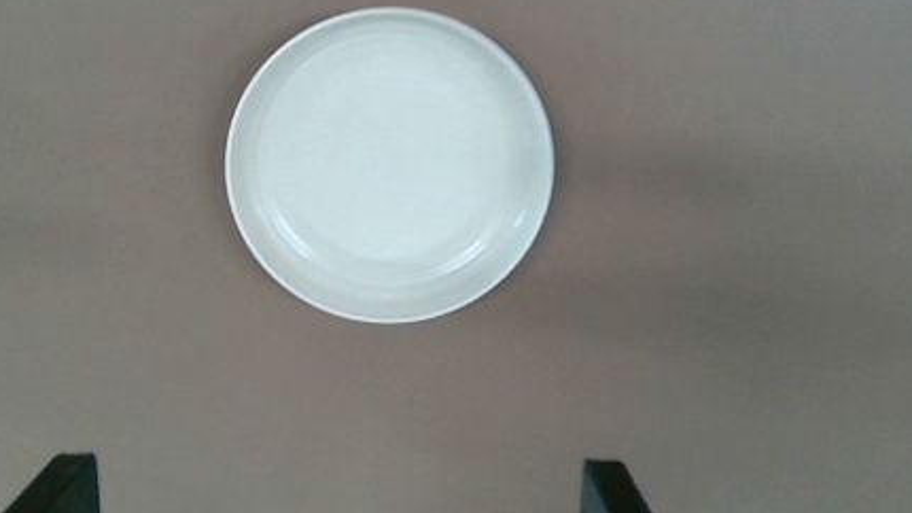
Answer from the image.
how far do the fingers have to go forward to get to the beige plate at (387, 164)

Looks like 36 centimetres.

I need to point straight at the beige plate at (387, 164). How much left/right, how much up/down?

Go 0 centimetres to the right and 3 centimetres up.

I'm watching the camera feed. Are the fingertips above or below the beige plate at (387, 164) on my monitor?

The fingertips appear below the beige plate at (387, 164) in the photo.

